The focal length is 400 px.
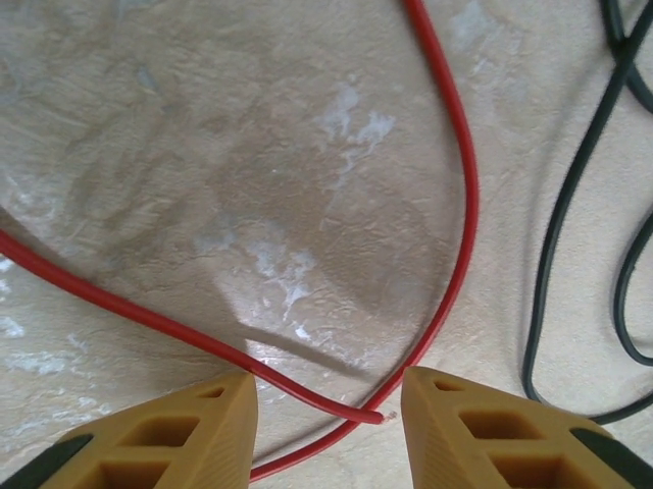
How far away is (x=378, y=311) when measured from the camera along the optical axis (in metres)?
0.104

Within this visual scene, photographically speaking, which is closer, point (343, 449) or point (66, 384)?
point (66, 384)

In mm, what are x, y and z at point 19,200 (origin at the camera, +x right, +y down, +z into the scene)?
(-53, -7, 68)

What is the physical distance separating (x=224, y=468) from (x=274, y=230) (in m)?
0.046

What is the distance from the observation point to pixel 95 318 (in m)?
0.081

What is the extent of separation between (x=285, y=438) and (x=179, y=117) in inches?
3.56

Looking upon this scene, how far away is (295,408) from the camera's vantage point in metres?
0.109

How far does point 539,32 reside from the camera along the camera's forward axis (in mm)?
85

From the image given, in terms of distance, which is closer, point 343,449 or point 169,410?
point 169,410

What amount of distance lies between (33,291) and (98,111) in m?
0.037

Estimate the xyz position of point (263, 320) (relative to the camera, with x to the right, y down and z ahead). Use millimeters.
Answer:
(-14, 19, 94)

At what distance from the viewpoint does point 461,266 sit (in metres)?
0.102

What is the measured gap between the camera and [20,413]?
0.085 meters

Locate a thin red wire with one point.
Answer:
(471, 204)

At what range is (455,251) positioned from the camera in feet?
0.340

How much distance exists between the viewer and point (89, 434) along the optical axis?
65 millimetres

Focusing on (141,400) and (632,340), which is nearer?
(141,400)
